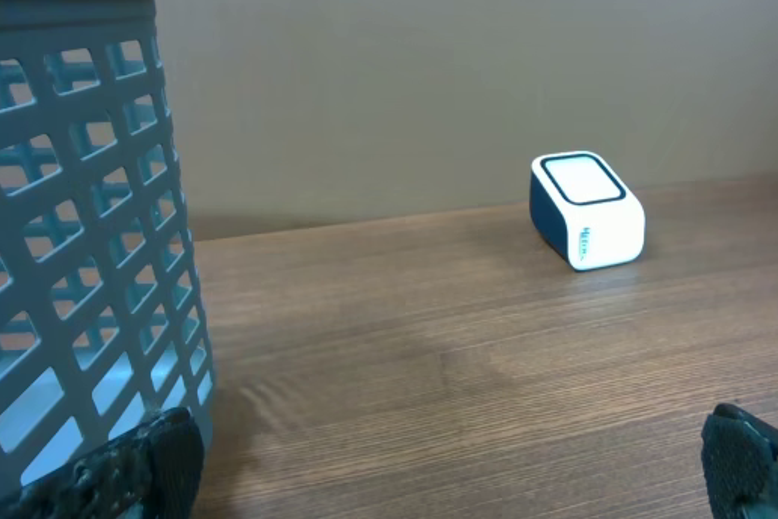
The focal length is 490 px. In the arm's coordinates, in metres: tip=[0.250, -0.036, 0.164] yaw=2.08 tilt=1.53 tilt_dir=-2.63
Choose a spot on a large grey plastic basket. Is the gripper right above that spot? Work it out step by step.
Large grey plastic basket: pixel (62, 245)
Where the gripper would land: below the picture
Gap right in the picture ≈ -0.134 m
Gap up in the picture ≈ 0.080 m
Picture right, in the arm's axes = (cos(yaw), sin(yaw)) = (cos(2.08), sin(2.08)) = (-0.487, 0.873)
Picture up, in the arm's axes = (-sin(yaw), cos(yaw)) = (-0.873, -0.487)
Move = gap right × picture right + gap up × picture up = -0.134 × (-0.487, 0.873) + 0.080 × (-0.873, -0.487) = (-0.005, -0.156) m
Target = tip + move = (0.250, -0.036) + (-0.005, -0.156) = (0.245, -0.192) m
Length of the move = √((-0.005)² + (-0.156)²) = 0.156 m
Lined up (within 0.02 m)? 0.156 ≥ 0.02, so no
